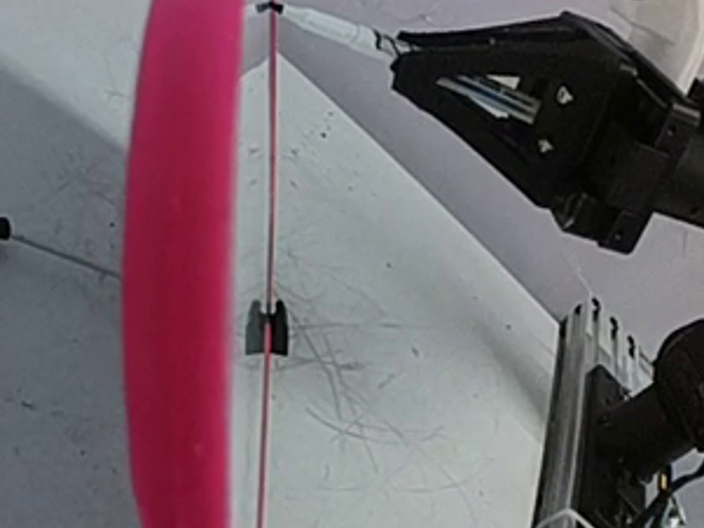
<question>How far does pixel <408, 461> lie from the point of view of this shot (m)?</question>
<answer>Roughly 0.458 m.</answer>
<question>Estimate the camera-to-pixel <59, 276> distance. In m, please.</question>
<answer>Roughly 0.364 m.</answer>
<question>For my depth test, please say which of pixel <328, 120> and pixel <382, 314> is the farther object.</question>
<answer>Pixel <328, 120>.</answer>
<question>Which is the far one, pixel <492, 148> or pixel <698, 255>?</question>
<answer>Pixel <698, 255>.</answer>
